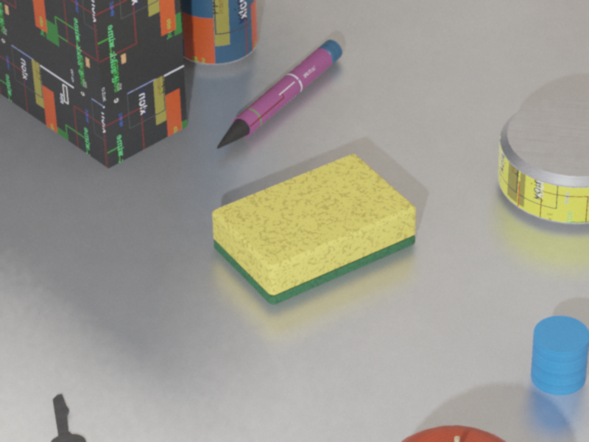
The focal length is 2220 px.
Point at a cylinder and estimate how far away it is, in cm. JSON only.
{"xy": [559, 355], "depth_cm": 113.4}
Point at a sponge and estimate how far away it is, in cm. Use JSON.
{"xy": [314, 228], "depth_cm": 122.0}
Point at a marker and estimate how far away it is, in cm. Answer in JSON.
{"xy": [283, 92], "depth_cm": 134.8}
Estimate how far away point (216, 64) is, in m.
1.386
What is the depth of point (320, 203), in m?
1.237
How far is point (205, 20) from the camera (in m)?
1.366
